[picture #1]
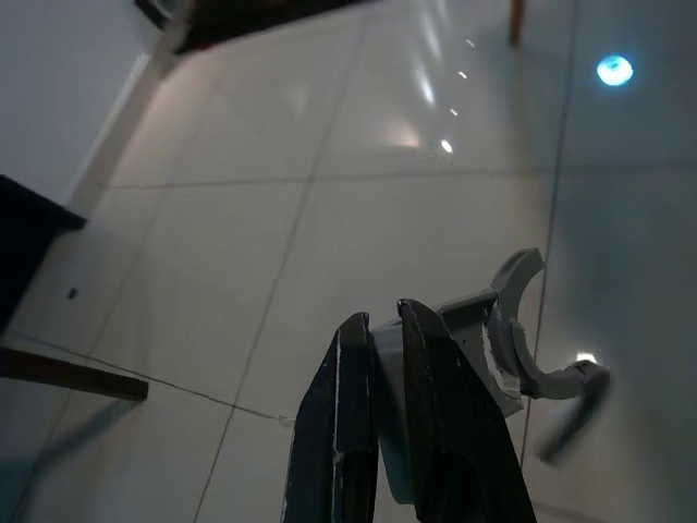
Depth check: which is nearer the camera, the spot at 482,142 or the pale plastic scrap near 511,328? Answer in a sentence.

Of the two, the spot at 482,142 and the pale plastic scrap near 511,328, the one nearest the camera is the pale plastic scrap near 511,328.

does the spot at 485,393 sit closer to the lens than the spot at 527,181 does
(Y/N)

Y

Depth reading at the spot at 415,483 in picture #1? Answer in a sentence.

The scene depth at the spot at 415,483 in picture #1 is 70 mm.

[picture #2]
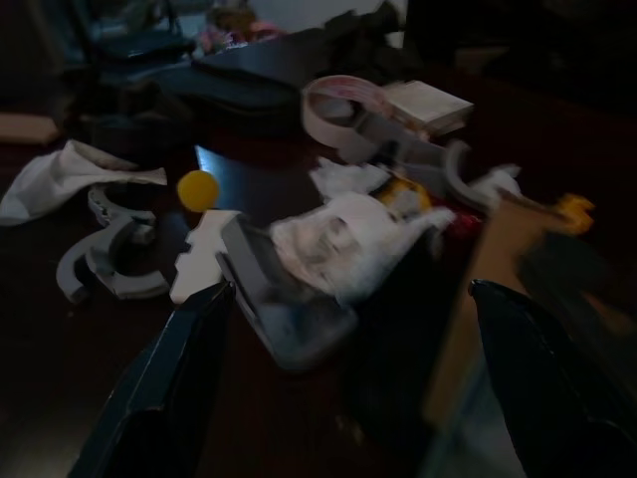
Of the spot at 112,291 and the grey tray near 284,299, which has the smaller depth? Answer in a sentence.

In the comparison between the spot at 112,291 and the grey tray near 284,299, the closer to the camera is the grey tray near 284,299.

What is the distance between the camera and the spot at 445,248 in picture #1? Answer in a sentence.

The estimated depth of the spot at 445,248 in picture #1 from the camera is 856 mm.

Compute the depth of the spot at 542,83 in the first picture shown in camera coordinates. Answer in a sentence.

The z-distance from the camera to the spot at 542,83 in the first picture shown is 924 mm.

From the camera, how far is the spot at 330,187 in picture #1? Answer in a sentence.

The spot at 330,187 in picture #1 sits 1090 mm from the camera.

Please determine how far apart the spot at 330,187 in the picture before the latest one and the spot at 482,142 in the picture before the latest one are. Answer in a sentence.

The distance separating the spot at 330,187 in the picture before the latest one and the spot at 482,142 in the picture before the latest one is roughly 374 mm.

